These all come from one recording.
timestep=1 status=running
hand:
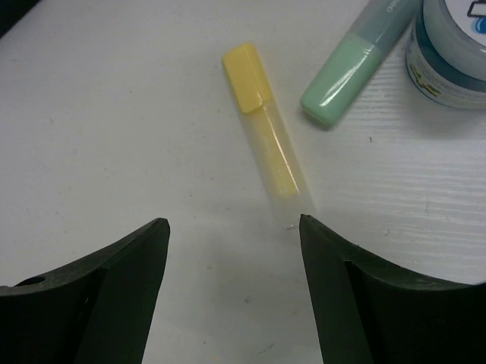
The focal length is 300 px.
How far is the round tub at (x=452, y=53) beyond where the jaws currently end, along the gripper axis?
Approx. 20 mm.

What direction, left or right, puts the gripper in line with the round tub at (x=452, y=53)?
Right.

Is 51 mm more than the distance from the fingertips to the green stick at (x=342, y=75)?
No.

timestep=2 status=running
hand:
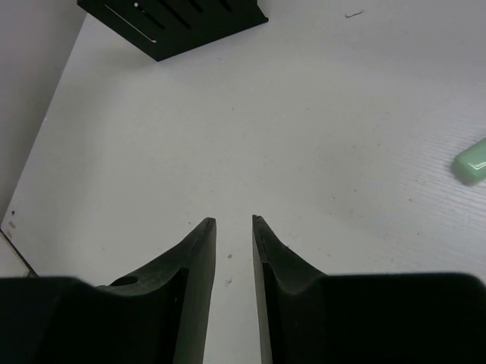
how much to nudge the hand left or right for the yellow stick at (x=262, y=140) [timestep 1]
Right: 16 mm.

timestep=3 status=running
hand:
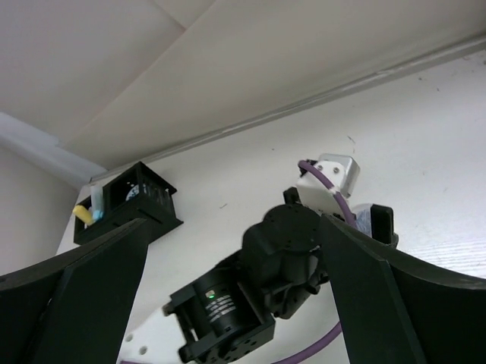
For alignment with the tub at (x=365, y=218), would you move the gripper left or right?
Right.

